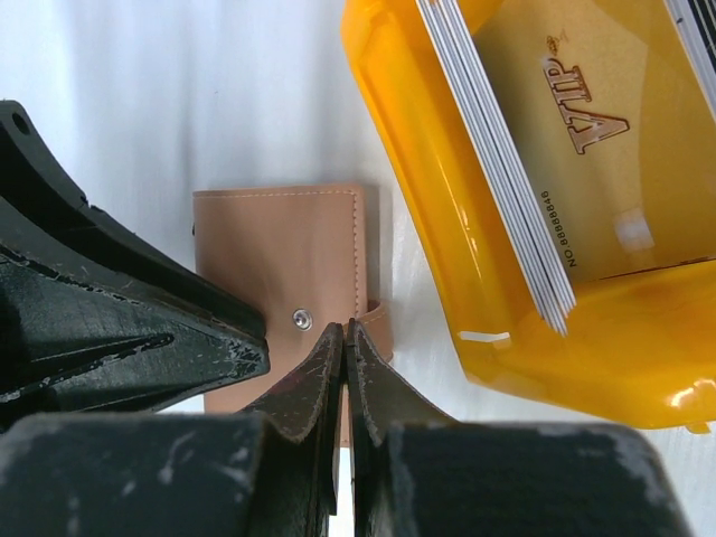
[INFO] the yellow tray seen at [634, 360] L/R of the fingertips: right
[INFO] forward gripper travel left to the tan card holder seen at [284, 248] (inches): 1.5
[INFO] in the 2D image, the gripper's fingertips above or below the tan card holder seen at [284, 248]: below
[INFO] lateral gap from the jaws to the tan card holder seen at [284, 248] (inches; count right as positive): -1.0
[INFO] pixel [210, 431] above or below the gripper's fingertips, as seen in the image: below
